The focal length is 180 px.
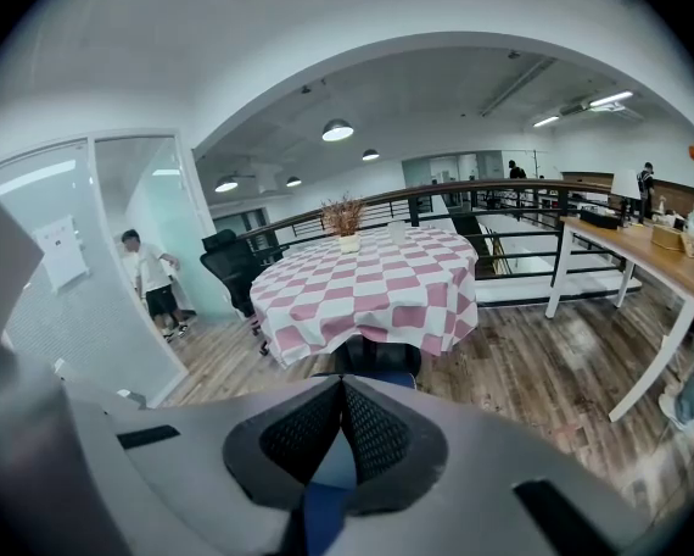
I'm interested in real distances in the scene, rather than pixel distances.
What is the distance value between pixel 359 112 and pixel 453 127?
2.72 m

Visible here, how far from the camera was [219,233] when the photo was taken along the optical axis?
4.951ft

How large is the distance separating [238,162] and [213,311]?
4099mm

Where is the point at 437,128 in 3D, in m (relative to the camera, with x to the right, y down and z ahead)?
(2.552, -4.214, 4.076)

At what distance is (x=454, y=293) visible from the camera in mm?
461

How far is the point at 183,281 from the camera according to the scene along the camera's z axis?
6.624 feet

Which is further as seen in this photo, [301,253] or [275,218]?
[275,218]

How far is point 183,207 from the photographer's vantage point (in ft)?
5.02

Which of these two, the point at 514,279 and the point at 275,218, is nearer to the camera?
the point at 514,279

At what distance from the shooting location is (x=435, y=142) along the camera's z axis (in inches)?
170.43

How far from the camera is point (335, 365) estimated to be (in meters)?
1.20

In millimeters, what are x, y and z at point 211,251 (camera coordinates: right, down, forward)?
(-1221, -243, 1427)

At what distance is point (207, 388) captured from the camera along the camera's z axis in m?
1.14

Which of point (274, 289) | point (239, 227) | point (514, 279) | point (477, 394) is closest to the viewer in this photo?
point (274, 289)

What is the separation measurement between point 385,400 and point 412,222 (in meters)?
1.42

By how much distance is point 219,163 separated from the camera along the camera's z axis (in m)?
3.72

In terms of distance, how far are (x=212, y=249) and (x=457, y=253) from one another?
181.9 cm

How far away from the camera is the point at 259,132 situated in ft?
11.19

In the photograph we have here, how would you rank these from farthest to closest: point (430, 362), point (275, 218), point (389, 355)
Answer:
point (275, 218), point (389, 355), point (430, 362)

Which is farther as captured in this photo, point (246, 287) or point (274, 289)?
point (246, 287)

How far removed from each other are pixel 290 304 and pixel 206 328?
247.3 cm

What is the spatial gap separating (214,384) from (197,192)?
1.91 m

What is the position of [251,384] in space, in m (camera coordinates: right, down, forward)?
(-0.706, 0.785, 1.148)
